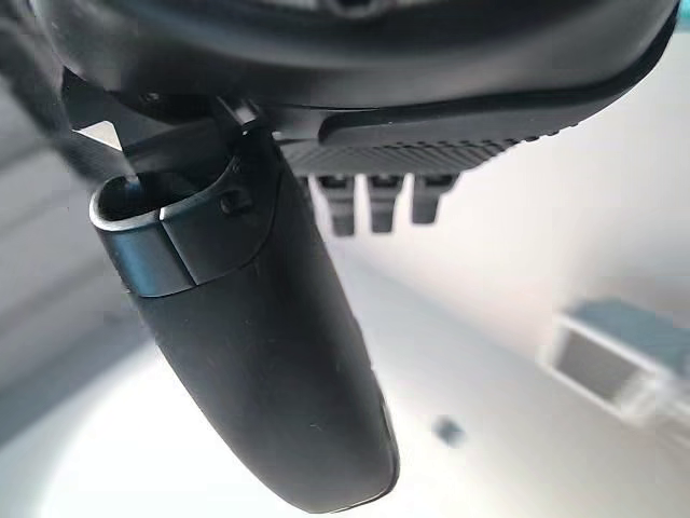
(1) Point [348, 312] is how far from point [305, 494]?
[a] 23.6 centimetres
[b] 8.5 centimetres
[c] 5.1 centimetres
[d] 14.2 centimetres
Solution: [c]
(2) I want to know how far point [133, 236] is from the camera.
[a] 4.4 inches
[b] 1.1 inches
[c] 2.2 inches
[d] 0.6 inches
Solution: [c]
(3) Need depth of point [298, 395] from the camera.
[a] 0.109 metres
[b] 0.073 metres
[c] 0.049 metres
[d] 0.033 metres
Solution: [b]
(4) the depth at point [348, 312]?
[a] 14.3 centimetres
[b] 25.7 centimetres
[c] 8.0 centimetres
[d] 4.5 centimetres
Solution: [c]
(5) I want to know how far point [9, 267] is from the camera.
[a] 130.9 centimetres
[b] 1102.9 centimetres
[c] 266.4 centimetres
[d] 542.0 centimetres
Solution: [a]
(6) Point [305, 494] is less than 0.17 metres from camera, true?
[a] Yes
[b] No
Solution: [a]
